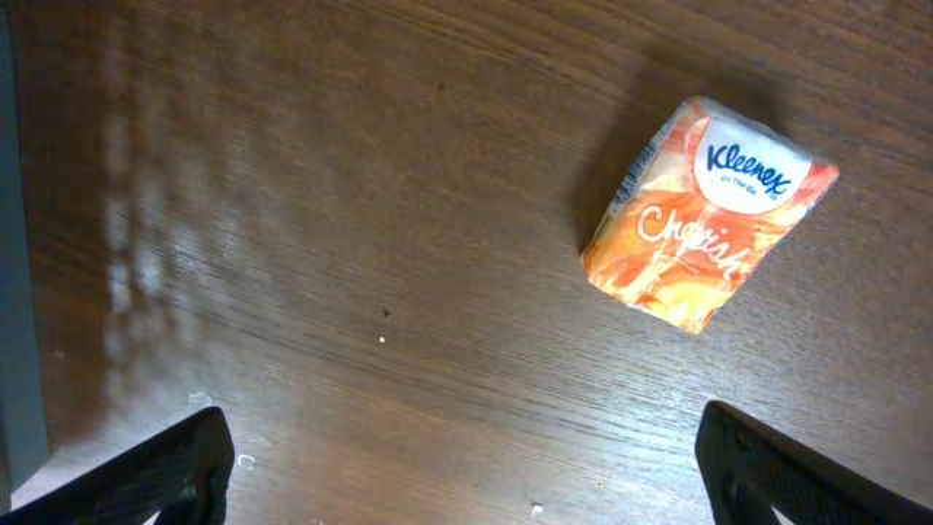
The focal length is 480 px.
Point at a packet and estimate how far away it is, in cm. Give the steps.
Pixel: (723, 183)
Opposite edges: (627, 304), (768, 129)
Apparent size = √((768 - 627)² + (304 - 129)²) = 225 px
Physical size ≈ 7.6 cm
Distance from the camera = focal length · physical size / apparent size = 480 · 7.6 / 225 = 16.2 cm
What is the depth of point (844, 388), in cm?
21.8
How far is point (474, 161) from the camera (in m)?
0.193
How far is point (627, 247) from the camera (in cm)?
17.4
